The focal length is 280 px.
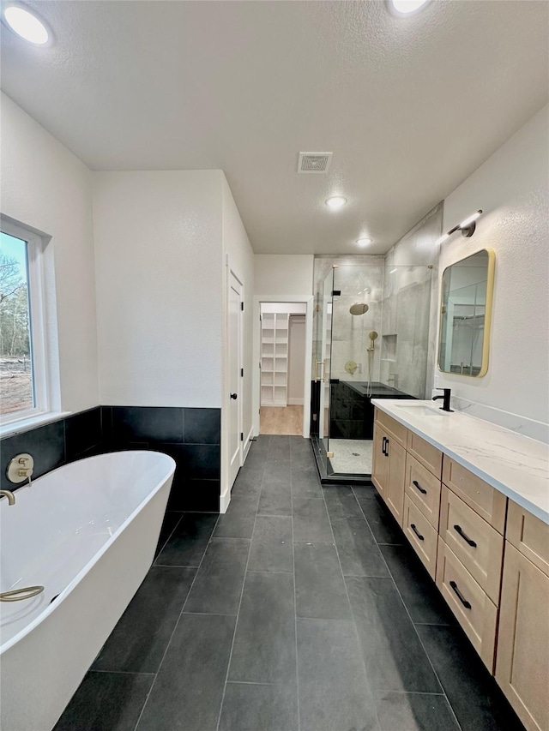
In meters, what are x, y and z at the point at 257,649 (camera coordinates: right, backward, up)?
(-0.08, -1.26, -1.28)

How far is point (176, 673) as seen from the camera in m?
1.16

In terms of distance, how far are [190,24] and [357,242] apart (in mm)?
2815

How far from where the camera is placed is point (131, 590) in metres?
1.33

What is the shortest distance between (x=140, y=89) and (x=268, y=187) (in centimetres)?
107

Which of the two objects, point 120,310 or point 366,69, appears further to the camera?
point 120,310

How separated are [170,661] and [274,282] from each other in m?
3.78

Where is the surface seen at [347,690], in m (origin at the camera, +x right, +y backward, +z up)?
(0.29, -1.11, -1.30)

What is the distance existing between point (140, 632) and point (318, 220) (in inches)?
132

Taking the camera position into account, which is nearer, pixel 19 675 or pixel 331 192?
pixel 19 675

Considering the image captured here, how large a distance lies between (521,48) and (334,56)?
0.79 metres

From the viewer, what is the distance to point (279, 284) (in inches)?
158

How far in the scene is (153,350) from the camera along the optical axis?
2.21 meters

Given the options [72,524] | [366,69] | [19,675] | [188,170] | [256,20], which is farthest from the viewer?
[188,170]

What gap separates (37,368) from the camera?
5.98 ft

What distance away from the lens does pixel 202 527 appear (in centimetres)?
210

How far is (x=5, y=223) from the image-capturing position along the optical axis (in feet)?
5.18

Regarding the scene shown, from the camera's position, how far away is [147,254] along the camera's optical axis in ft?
7.07

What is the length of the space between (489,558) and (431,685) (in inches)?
23.8

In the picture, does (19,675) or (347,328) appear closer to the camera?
(19,675)

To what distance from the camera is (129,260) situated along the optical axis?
2.17 m

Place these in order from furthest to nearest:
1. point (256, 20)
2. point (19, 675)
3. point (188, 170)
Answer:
point (188, 170) → point (256, 20) → point (19, 675)

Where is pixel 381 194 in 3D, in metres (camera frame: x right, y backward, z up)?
(0.91, -2.37, 1.45)
